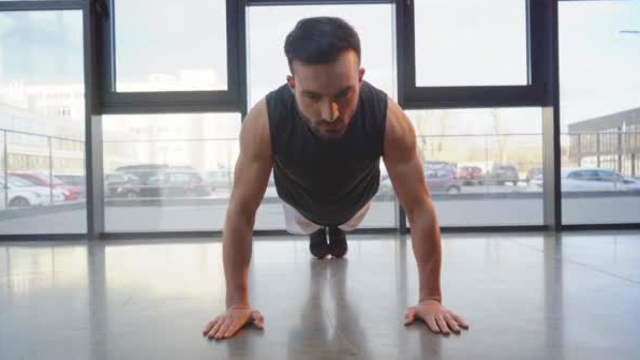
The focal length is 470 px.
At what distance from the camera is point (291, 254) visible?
105 inches

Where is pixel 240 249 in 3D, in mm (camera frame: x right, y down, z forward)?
(-231, 202, 1384)

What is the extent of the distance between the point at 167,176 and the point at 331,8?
5.87 feet

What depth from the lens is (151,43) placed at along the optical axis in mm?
3546

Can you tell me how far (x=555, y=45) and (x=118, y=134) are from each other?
3.28 m

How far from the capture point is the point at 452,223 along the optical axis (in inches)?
143

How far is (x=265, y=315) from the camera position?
57.5 inches

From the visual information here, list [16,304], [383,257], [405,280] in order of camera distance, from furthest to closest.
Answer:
[383,257] > [405,280] > [16,304]

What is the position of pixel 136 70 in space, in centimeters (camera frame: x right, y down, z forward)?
(-136, -81, 351)

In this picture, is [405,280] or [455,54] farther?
[455,54]

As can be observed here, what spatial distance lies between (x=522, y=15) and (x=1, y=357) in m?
3.69

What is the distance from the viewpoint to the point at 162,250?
2.92 metres

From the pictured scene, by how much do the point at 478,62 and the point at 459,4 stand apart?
0.46m

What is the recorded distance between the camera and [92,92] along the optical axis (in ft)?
11.1

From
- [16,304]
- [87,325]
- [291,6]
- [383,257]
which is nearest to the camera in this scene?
[87,325]

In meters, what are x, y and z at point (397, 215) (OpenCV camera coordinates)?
(0.57, 0.27, 3.50)

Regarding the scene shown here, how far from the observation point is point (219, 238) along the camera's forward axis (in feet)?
11.2

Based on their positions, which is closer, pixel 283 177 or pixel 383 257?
pixel 283 177

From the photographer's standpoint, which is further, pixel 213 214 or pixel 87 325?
pixel 213 214

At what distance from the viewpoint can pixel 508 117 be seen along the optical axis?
3627 millimetres

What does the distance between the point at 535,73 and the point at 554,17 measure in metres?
0.40

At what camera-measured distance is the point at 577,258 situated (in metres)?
2.32

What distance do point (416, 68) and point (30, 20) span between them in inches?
112
